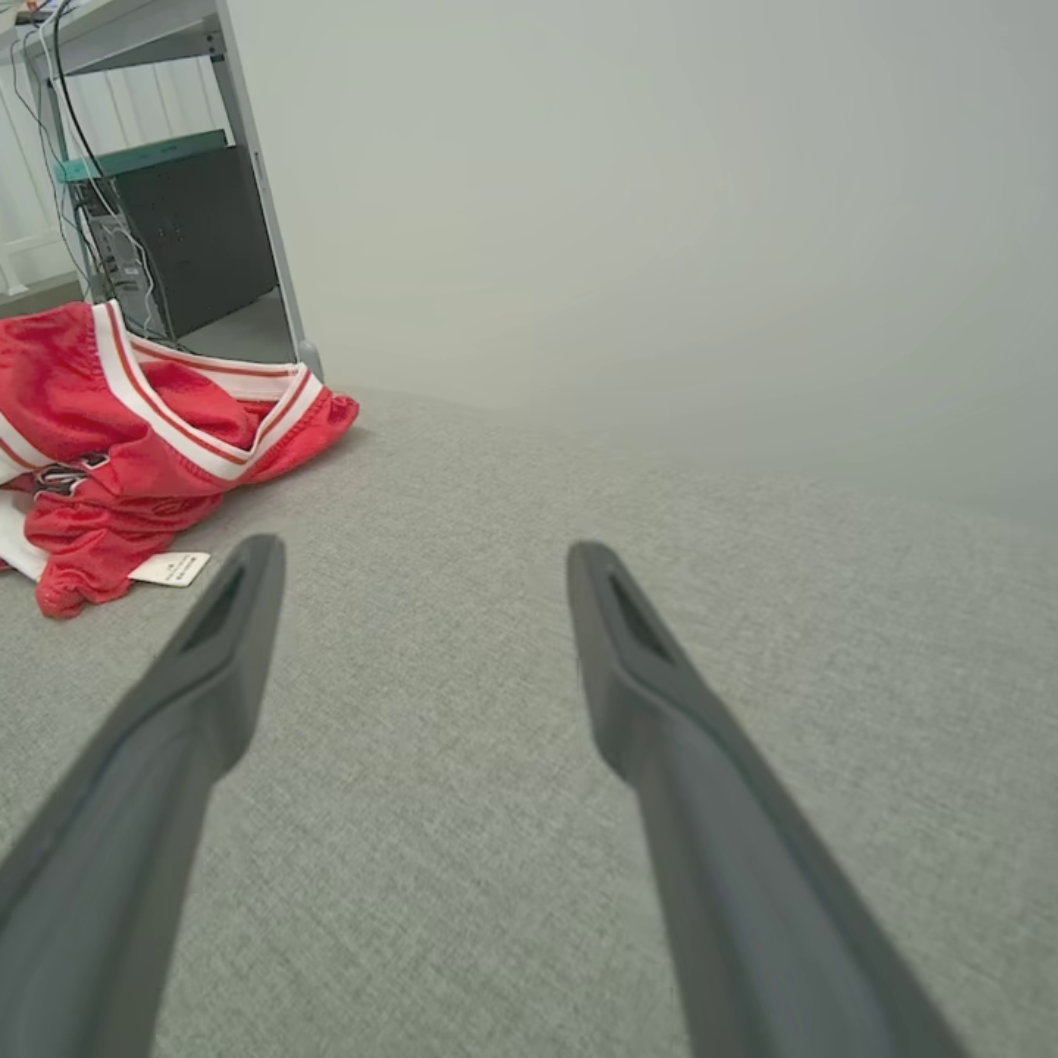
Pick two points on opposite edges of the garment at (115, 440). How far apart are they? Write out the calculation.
Real size: about 12.5 cm
Edge pixels: (26, 316), (181, 533)
Apparent size = sqrt((181 - 26)^2 + (533 - 316)^2) = 267 px
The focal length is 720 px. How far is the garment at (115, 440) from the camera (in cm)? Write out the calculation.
Depth = focal length * real size / apparent size = 720 * 12.5 / 267 = 33.7 cm
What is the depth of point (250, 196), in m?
2.292
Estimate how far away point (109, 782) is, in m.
0.068
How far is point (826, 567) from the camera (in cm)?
28.9
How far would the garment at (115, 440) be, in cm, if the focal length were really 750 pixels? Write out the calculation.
Depth = focal length * real size / apparent size = 750 * 12.5 / 267 = 35.1 cm
